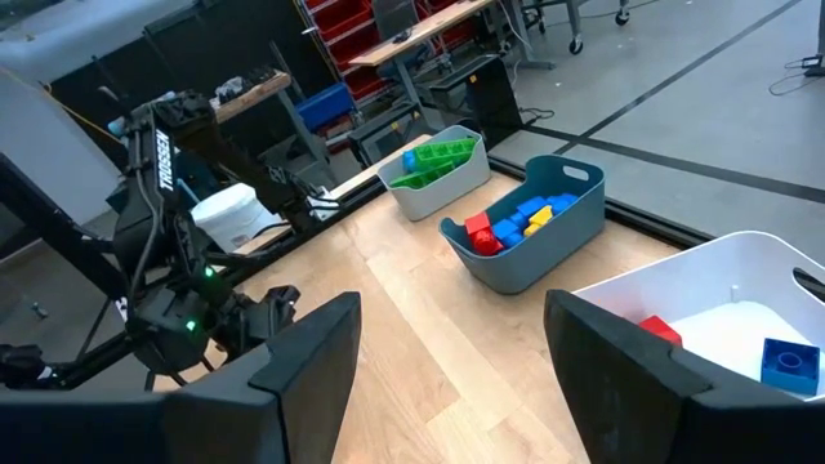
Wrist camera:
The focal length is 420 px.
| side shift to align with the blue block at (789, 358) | 280 millimeters right |
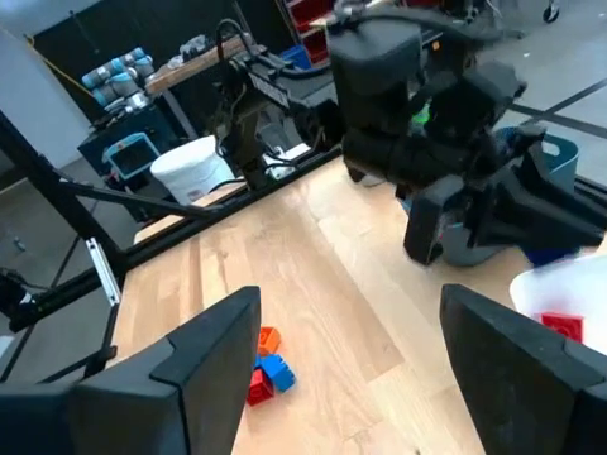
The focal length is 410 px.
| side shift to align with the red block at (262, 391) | 69 millimeters left |
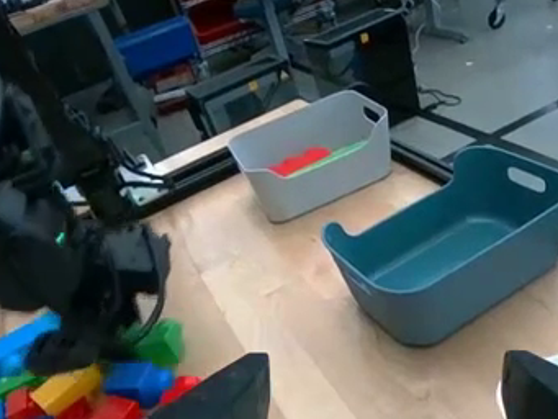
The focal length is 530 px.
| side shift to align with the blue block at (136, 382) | 180 millimeters left |
